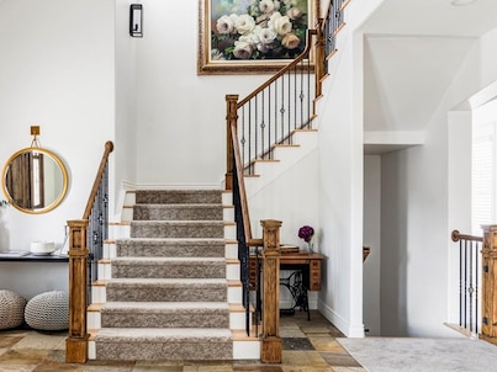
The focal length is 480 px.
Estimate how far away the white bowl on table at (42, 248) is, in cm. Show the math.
Endpoints: (29, 248), (56, 248)
Actual size ≈ 26.9 cm
Size in the image = 56 - 29 = 27 px
Depth = focal length * actual size / size in the image = 480 * 26.9 / 27 = 478.2 cm
